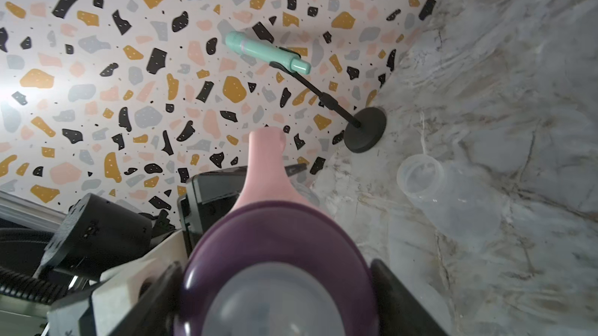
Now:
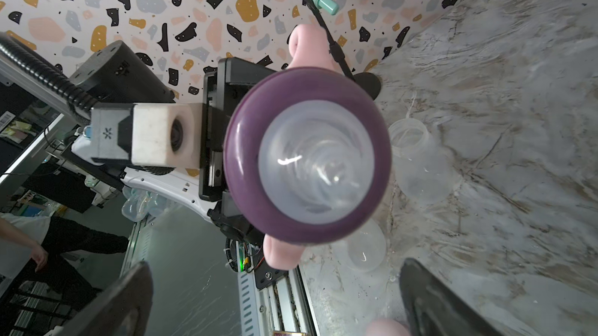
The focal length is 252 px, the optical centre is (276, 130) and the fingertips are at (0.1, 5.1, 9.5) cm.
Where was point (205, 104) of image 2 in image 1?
[185, 231]
